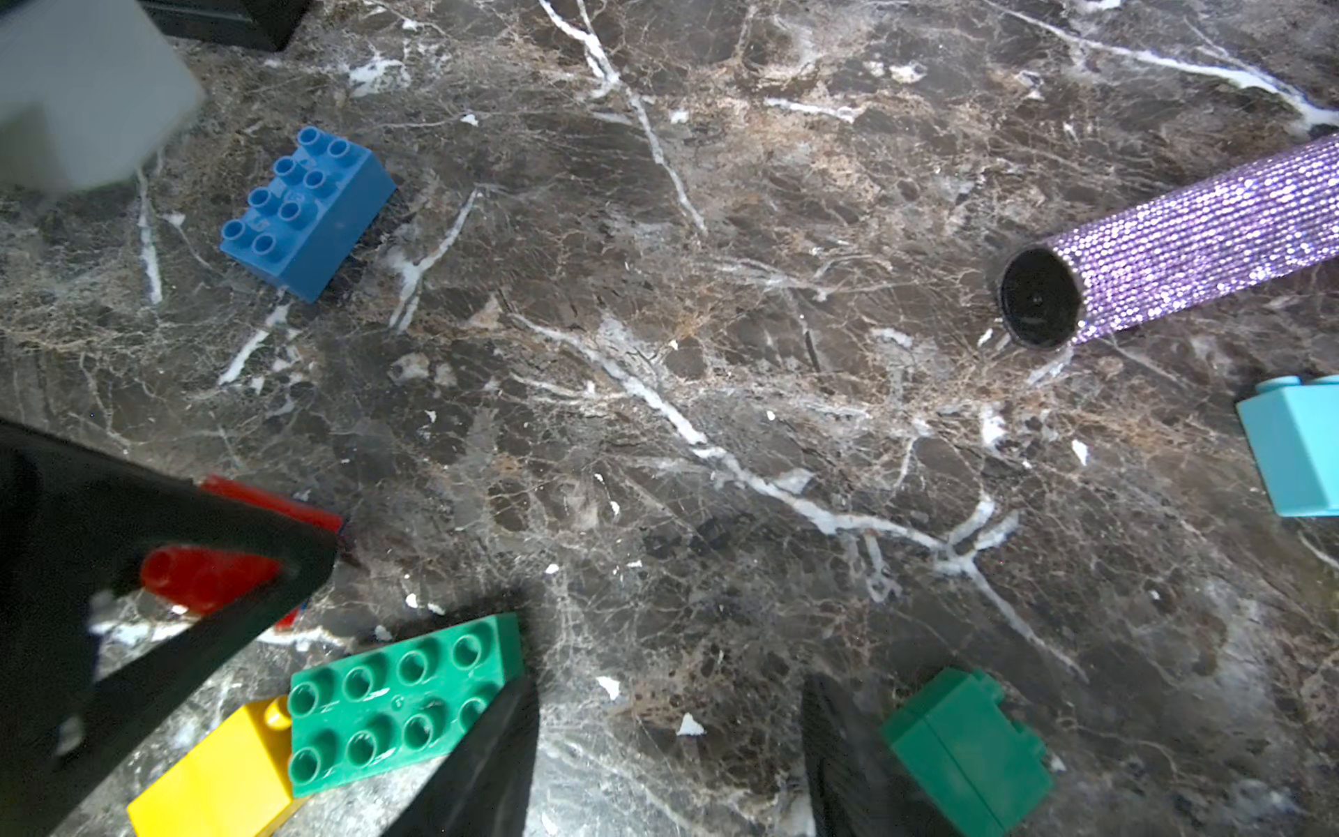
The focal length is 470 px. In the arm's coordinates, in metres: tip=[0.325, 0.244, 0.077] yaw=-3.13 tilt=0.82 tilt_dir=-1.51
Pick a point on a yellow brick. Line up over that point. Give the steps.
Yellow brick: pixel (225, 792)
Spot straight below the gripper: (675, 666)
Gap right in the image ≈ -0.135 m
Gap up in the image ≈ -0.033 m
Image right, in the arm's axes = (cos(yaw), sin(yaw)) = (cos(-3.13), sin(-3.13)) = (-1.000, -0.012)
Image up, in the arm's axes = (-sin(yaw), cos(yaw)) = (0.012, -1.000)
Move = gap right × image right + gap up × image up = -0.135 × (-1.000, -0.012) + (-0.033) × (0.012, -1.000) = (0.135, 0.035) m
New position = tip + move = (0.325, 0.244) + (0.135, 0.035) = (0.460, 0.279) m
Distance to move = √(0.135² + 0.035²) = 0.139 m
Lined up before the move (within 0.02 m)? 0.139 ≥ 0.02, so no
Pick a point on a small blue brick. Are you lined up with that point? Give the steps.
Small blue brick: pixel (309, 216)
Spot straight below the gripper: (675, 666)
Gap right in the image ≈ -0.147 m
Gap up in the image ≈ 0.155 m
Image right, in the arm's axes = (cos(yaw), sin(yaw)) = (cos(-3.13), sin(-3.13)) = (-1.000, -0.012)
Image up, in the arm's axes = (-sin(yaw), cos(yaw)) = (0.012, -1.000)
Move = gap right × image right + gap up × image up = -0.147 × (-1.000, -0.012) + 0.155 × (0.012, -1.000) = (0.149, -0.153) m
New position = tip + move = (0.325, 0.244) + (0.149, -0.153) = (0.474, 0.091) m
Distance to move = √(0.149² + (-0.153)²) = 0.214 m
Lined up (within 0.02 m)? 0.214 ≥ 0.02, so no
